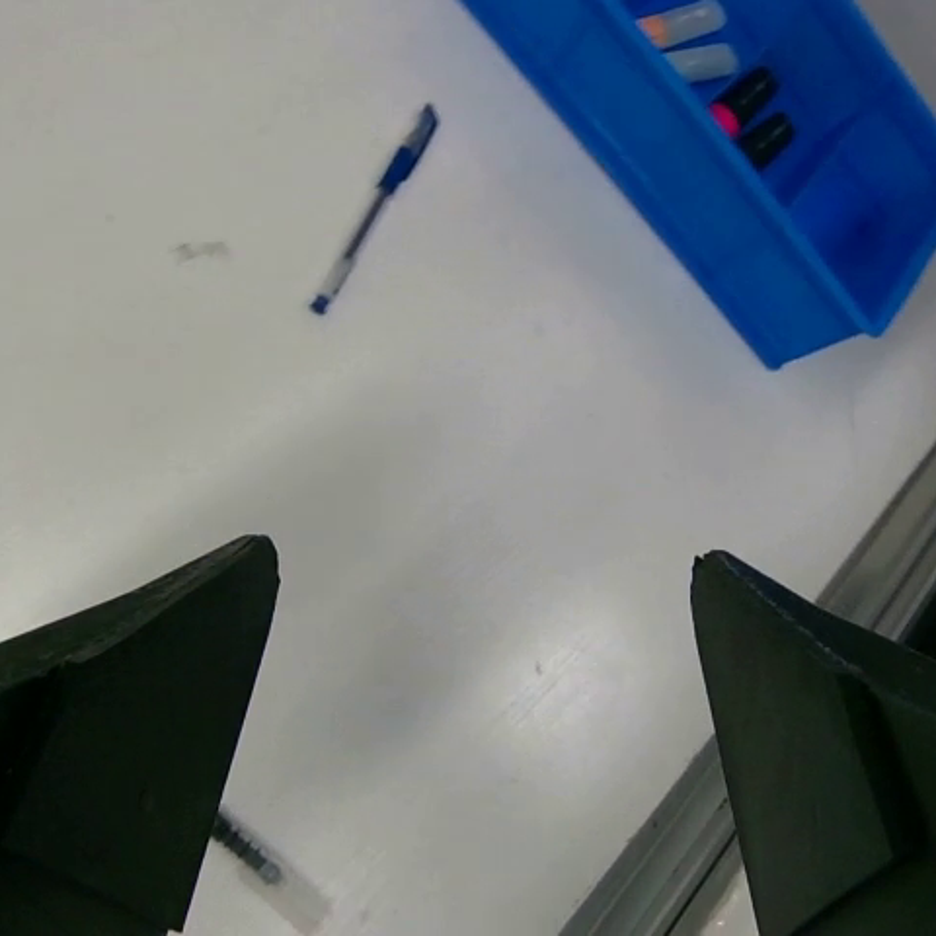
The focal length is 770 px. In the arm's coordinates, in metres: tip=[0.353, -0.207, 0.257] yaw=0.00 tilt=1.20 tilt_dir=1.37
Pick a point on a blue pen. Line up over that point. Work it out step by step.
Blue pen: at (414, 147)
Spot straight below the gripper: (271, 630)
Offset right in the image ≈ 0.052 m
Offset up in the image ≈ 0.271 m
Image right, in the arm's axes = (cos(yaw), sin(yaw)) = (cos(0.00), sin(0.00)) = (1.000, 0.000)
Image up, in the arm's axes = (-sin(yaw), cos(yaw)) = (0.000, 1.000)
Move = offset right * image right + offset up * image up = 0.052 * (1.000, 0.000) + 0.271 * (0.000, 1.000) = (0.052, 0.271) m
Goal = tip + move = (0.353, -0.207) + (0.052, 0.271) = (0.405, 0.064) m
Distance to move = sqrt(0.052^2 + 0.271^2) = 0.276 m
Lined up before moving (within 0.02 m)? 0.276 >= 0.02, so no
